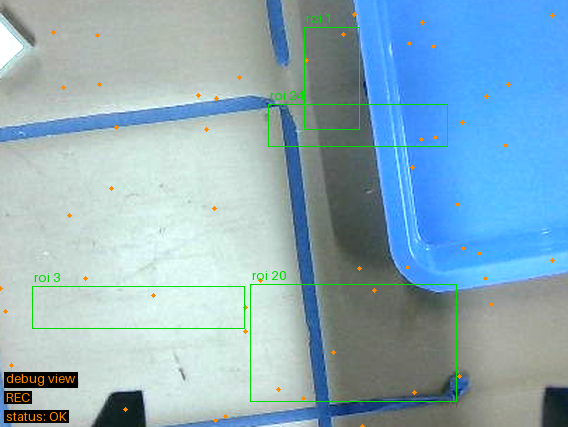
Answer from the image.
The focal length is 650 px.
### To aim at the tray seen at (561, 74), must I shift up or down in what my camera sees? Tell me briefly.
Shift up.

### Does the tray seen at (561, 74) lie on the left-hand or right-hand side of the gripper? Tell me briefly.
Right.

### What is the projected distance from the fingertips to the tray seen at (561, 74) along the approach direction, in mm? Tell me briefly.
I'd say 310 mm.

